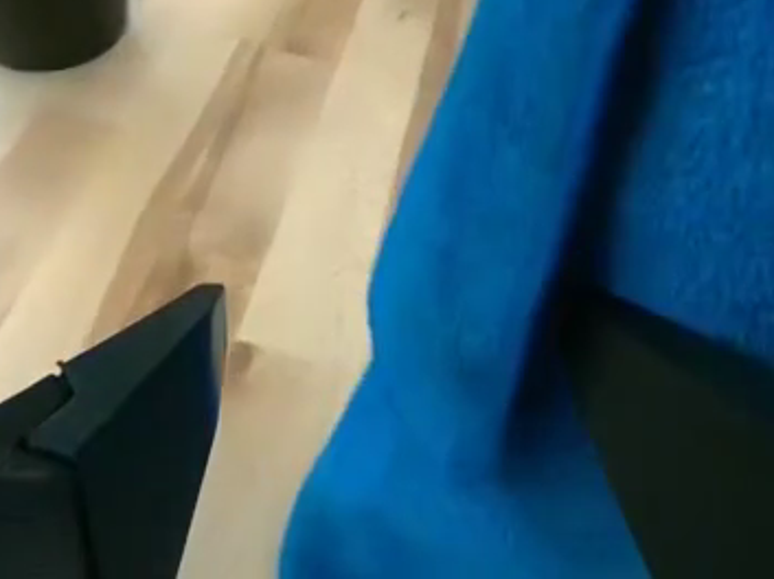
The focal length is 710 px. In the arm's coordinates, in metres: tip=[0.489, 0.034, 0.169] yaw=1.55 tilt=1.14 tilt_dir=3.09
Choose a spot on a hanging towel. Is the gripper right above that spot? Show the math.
Hanging towel: at (656, 75)
Where the gripper would land: below the picture
Offset right in the picture ~ 0.030 m
Offset up in the picture ~ 0.013 m
Picture right, in the arm's axes = (cos(yaw), sin(yaw)) = (cos(1.55), sin(1.55)) = (0.021, 1.000)
Picture up, in the arm's axes = (-sin(yaw), cos(yaw)) = (-1.000, 0.021)
Move = offset right * picture right + offset up * picture up = 0.030 * (0.021, 1.000) + 0.013 * (-1.000, 0.021) = (-0.012, 0.030) m
Target = tip + move = (0.489, 0.034) + (-0.012, 0.030) = (0.477, 0.064) m
Length of the move = sqrt((-0.012)**2 + 0.030**2) = 0.032 m
Lined up (within 0.02 m)? 0.032 >= 0.02, so no
